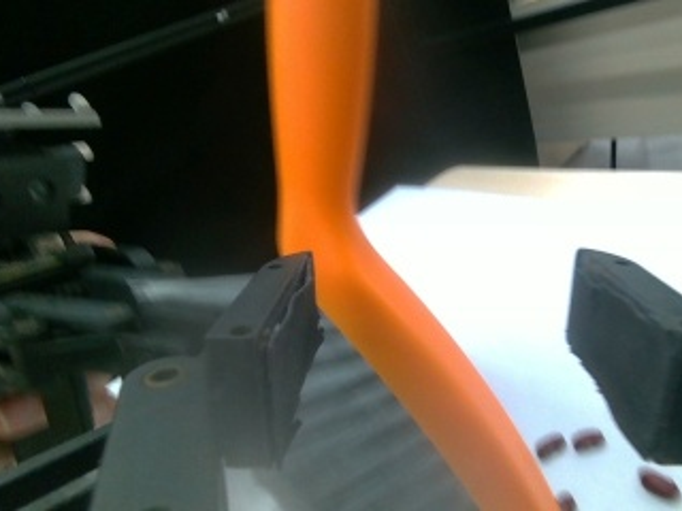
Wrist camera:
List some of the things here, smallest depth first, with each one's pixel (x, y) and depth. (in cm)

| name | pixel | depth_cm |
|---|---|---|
| red bean | [655, 482] | 20.2 |
| red bean | [587, 439] | 23.2 |
| red bean | [548, 446] | 23.7 |

